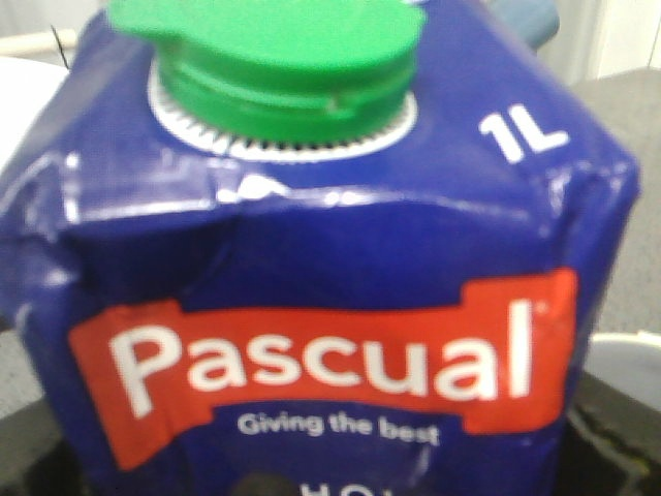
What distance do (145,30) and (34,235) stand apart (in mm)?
23

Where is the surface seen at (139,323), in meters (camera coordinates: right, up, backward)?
(-0.020, -0.010, -0.053)

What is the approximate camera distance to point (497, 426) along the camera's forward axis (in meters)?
0.061

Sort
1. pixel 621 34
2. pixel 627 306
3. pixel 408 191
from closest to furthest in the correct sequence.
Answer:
pixel 408 191 < pixel 627 306 < pixel 621 34

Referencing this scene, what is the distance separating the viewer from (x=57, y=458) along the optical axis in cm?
6.4

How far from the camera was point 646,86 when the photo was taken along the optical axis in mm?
733

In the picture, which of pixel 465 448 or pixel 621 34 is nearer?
pixel 465 448

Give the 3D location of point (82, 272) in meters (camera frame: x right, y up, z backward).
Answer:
(-0.024, -0.005, -0.049)

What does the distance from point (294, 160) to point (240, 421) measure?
0.032 metres

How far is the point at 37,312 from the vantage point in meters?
0.050

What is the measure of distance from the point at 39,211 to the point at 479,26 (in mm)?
57

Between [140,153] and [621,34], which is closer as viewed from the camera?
[140,153]

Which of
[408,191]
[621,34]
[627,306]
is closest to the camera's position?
[408,191]

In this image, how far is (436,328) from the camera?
0.177ft

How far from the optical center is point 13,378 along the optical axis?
307 millimetres

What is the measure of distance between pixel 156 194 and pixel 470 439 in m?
0.046

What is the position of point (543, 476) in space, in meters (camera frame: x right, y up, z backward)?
(0.028, -0.034, -0.068)

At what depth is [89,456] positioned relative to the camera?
0.061 meters

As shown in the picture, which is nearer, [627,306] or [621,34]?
[627,306]

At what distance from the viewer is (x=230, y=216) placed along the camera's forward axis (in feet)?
0.156

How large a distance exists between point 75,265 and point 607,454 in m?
0.068

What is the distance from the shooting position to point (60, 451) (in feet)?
0.213
